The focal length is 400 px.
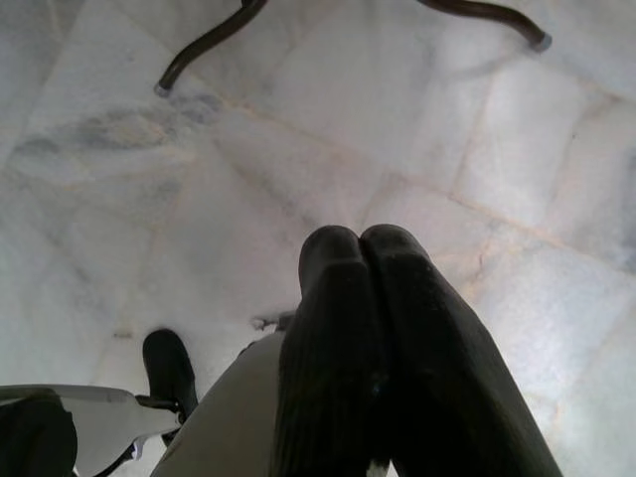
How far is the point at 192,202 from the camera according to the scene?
2.179 ft

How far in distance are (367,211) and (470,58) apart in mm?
299

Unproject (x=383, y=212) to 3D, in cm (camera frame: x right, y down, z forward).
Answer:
(10.3, -3.7, 64.4)

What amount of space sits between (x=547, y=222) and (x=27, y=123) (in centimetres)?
89.6

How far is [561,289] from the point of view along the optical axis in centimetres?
62.1

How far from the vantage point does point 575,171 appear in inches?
24.62

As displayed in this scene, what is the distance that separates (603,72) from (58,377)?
1012mm

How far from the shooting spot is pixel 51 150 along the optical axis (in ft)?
2.275

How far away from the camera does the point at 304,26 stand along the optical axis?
66.6cm

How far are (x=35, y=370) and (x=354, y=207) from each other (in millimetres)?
600

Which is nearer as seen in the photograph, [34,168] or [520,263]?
[520,263]

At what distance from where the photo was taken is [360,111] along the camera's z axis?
2.146 feet

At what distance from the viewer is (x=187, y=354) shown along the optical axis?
2.127 feet

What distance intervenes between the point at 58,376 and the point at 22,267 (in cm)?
19.5

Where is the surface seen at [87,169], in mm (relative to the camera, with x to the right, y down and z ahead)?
(-398, -113, 684)

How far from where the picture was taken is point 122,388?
65.2cm

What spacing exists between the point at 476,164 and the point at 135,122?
1.881 feet

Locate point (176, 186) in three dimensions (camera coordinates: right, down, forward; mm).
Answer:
(-239, -82, 668)

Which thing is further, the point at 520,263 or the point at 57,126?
the point at 57,126

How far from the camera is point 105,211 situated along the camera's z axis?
0.675 m
